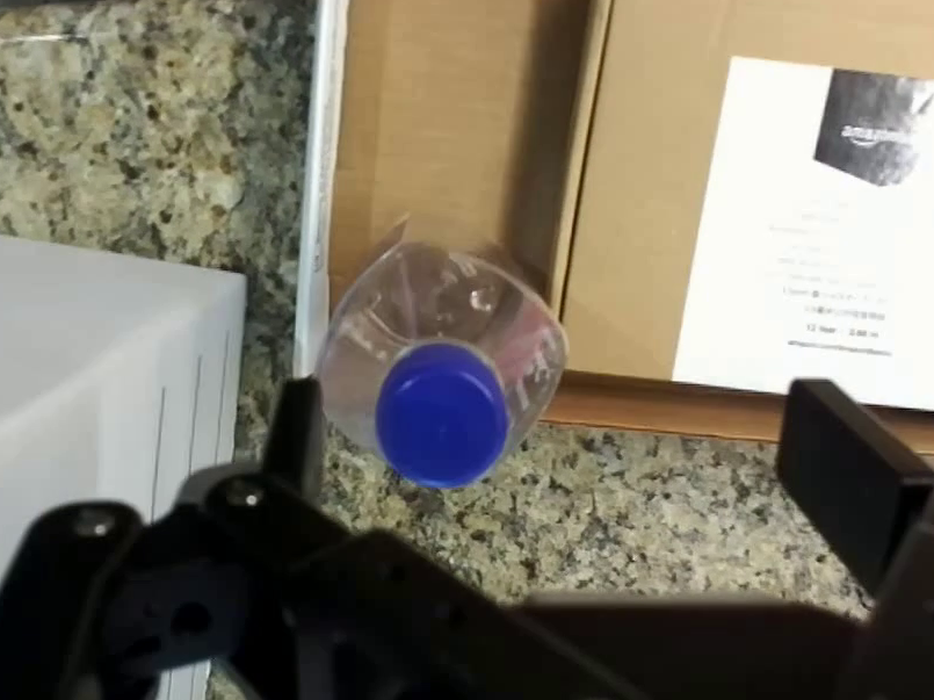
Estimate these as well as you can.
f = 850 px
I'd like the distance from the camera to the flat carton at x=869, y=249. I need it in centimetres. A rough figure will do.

It's about 33 cm away.

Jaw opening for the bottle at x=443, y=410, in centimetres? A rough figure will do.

6 cm, roughly.

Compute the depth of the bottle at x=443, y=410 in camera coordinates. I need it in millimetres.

About 189 mm.

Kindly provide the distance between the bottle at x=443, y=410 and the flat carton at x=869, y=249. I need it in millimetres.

I'd say 229 mm.

